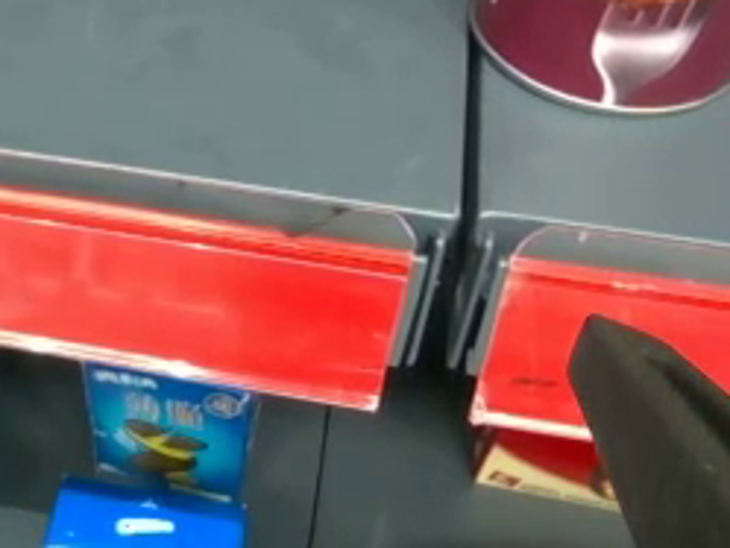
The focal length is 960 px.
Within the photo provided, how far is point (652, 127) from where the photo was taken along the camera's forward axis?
238 millimetres

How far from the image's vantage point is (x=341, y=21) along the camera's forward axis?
25.4 centimetres

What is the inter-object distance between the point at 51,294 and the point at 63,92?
0.162ft

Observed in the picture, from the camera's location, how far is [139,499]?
1.459 ft

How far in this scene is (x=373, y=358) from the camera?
0.22 meters

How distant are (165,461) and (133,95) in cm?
36.8

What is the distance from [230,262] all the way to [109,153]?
0.124 feet

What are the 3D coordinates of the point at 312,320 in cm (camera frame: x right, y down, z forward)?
(-1.3, 1.1, 21.8)

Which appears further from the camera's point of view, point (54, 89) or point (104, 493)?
point (104, 493)

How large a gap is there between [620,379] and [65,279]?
13.8cm

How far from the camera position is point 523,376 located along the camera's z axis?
0.22 m

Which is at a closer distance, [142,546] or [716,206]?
[716,206]

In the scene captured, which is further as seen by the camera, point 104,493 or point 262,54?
point 104,493

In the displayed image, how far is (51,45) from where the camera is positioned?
9.32 inches

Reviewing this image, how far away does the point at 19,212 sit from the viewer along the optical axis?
20.8 cm

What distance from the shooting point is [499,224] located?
214 millimetres

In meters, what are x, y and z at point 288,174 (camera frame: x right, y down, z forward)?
(-0.018, -0.022, 0.218)

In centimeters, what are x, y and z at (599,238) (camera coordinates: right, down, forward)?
(4.6, -0.7, 21.4)

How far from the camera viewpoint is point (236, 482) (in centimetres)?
56.2
